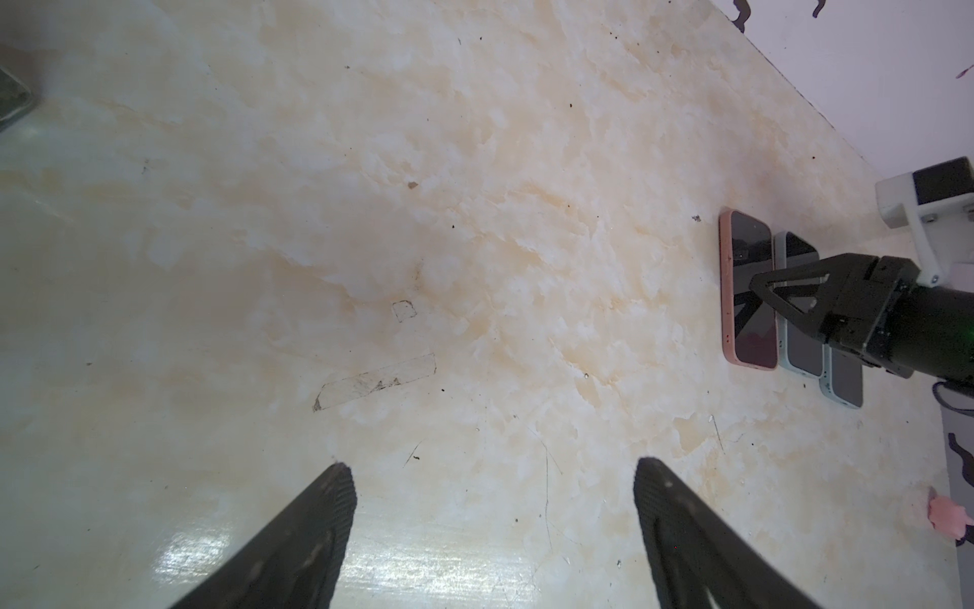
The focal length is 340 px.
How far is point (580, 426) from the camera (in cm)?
24.8
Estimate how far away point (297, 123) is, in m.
0.200
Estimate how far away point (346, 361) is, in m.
0.191
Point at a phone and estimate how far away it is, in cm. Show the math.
Pixel: (749, 326)
Edges: (743, 214), (751, 367)
Apparent size = sqrt((751 - 743)^2 + (367 - 214)^2) = 153 px
Actual size ≈ 14.8 cm
Depth = focal length * actual size / apparent size = 340 * 14.8 / 153 = 32.9 cm
